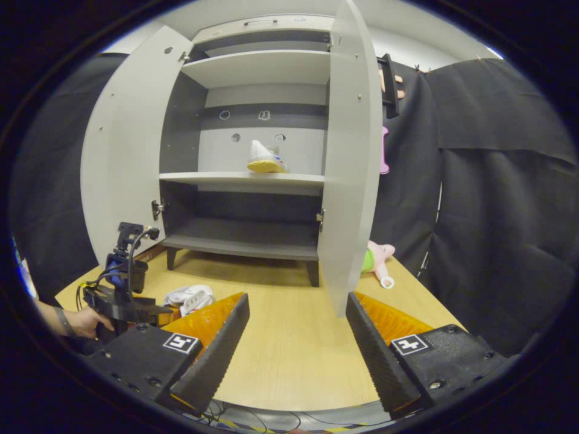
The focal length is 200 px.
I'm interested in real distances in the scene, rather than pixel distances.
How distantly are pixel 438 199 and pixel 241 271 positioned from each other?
3.690 feet

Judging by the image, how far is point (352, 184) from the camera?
221 mm

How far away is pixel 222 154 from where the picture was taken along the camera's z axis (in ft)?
2.26

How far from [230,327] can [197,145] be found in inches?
30.23

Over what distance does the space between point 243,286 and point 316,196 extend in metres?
0.44

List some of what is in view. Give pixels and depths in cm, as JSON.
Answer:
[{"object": "wooden bench", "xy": [295, 355], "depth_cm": 26.5}, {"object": "plush toy", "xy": [376, 259], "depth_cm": 56.0}, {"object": "shoe cabinet", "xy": [259, 150], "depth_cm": 39.7}]

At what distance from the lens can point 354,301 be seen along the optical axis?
12.2 centimetres

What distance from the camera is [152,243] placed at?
1.408 feet

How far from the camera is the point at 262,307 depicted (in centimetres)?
40.7

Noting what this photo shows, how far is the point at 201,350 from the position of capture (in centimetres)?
6.6

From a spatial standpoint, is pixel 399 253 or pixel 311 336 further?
pixel 399 253

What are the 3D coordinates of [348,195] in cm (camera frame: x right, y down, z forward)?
(7.5, -3.1, 23.7)

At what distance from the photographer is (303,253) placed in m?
0.47

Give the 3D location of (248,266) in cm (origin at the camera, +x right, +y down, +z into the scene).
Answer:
(-13.5, 18.2, 59.6)

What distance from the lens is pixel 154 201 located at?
43.8 centimetres

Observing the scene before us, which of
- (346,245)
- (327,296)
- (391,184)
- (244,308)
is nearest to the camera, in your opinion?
(244,308)

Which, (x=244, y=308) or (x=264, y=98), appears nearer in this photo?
(x=244, y=308)

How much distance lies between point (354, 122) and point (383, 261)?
1.692 feet
